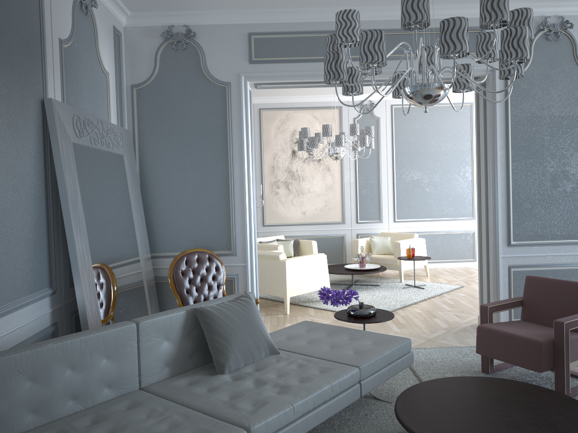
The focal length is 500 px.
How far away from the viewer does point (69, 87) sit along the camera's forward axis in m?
3.00

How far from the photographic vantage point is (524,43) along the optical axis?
212 cm

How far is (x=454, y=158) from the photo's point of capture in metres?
7.84

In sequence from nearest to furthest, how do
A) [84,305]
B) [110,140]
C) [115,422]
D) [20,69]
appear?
[115,422]
[20,69]
[84,305]
[110,140]

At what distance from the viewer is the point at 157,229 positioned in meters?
4.17

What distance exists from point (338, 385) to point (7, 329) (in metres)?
1.53

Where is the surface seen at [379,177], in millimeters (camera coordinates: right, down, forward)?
(1418, -477, 7831)

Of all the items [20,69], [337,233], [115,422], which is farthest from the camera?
[337,233]

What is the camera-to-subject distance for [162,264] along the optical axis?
13.7ft

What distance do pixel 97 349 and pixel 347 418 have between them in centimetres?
139

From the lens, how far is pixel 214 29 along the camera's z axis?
413 centimetres

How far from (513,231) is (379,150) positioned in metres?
3.79

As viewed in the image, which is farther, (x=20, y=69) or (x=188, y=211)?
(x=188, y=211)

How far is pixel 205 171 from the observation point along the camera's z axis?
13.7ft

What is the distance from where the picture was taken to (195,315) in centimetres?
257

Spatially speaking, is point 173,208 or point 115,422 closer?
point 115,422

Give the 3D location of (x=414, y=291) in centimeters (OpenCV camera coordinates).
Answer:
(153, 102, 609)

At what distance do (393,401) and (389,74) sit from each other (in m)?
2.58

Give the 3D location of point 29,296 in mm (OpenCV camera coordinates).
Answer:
(-1274, 435, 2458)

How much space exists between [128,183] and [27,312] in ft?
5.17

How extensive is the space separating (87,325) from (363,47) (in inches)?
78.4

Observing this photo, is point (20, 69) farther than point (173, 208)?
No

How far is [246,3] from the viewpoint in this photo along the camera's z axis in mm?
3910
